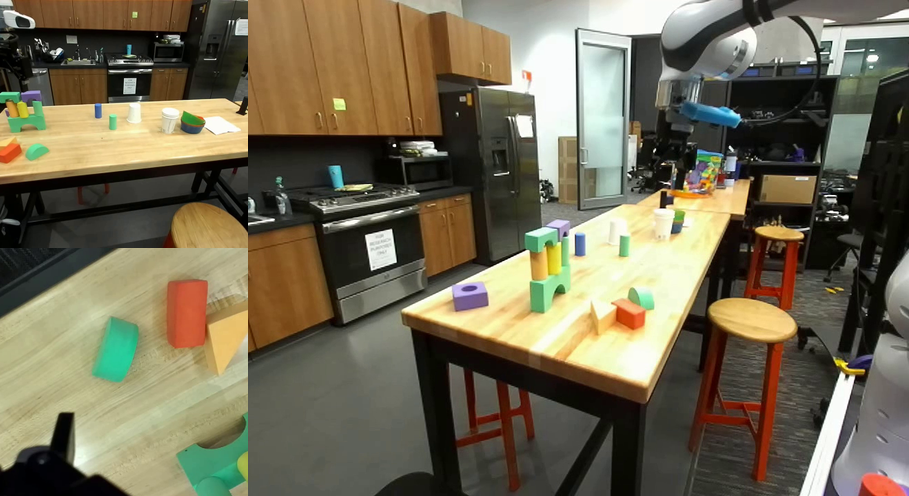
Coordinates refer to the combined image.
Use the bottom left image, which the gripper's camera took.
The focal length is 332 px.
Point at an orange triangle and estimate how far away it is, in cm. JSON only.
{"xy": [233, 333], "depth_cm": 40.2}
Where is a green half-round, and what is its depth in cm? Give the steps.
Location: (116, 348)
Endpoints: (107, 380), (126, 321)
Size in pixels = sqrt((126 - 107)**2 + (380 - 321)**2) = 62 px
True size ~ 7.7 cm
Depth = focal length * true size / size in pixels = 332 * 7.7 / 62 = 41.2 cm
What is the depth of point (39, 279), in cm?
132.6
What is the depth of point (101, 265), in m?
0.393
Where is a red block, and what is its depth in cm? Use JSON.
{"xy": [187, 314], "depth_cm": 38.5}
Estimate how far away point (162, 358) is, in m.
0.445
